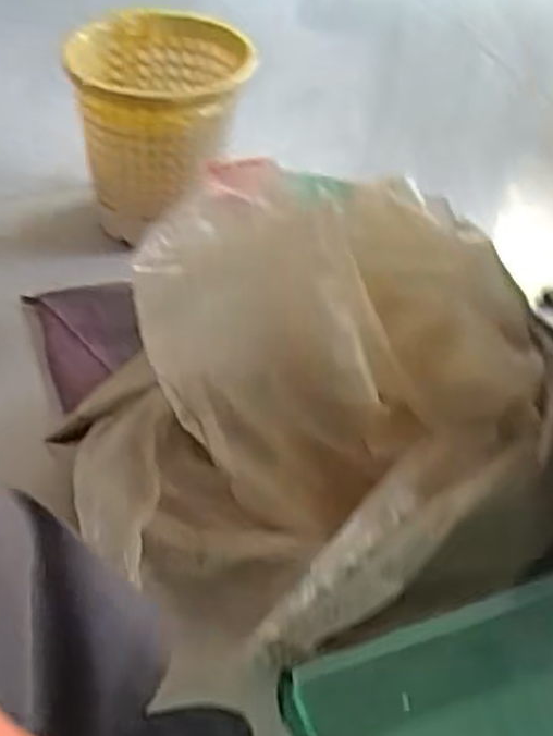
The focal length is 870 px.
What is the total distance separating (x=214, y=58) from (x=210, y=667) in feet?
2.802

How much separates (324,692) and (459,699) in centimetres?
8.0

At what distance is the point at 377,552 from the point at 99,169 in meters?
0.749

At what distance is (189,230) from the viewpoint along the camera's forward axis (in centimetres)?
89.3

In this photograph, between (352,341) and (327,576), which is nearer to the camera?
(327,576)

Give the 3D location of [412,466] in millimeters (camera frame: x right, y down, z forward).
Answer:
(123, 90, 813)

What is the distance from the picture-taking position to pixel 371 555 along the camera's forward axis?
0.733m

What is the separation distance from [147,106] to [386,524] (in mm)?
639

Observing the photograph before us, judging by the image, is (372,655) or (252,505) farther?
(252,505)

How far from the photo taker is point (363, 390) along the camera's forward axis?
33.44 inches

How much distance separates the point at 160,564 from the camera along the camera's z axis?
2.734ft

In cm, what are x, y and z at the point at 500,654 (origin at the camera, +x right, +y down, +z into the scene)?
(11.6, 14.9, 46.8)

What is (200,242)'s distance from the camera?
0.877 metres

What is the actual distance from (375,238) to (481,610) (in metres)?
0.571

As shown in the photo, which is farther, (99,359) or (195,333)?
(99,359)

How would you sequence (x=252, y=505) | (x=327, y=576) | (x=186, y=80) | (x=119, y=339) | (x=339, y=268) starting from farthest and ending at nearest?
(x=186, y=80) → (x=119, y=339) → (x=252, y=505) → (x=339, y=268) → (x=327, y=576)

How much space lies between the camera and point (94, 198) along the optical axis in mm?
1324

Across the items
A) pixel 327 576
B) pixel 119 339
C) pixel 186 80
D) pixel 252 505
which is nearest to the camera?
pixel 327 576

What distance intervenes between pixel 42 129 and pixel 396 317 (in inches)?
30.86

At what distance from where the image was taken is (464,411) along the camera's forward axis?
85.9 centimetres

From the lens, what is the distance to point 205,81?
1276 millimetres

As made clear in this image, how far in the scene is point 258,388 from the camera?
867 millimetres

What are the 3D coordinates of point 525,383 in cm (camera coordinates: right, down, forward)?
(22.6, 1.4, 82.2)
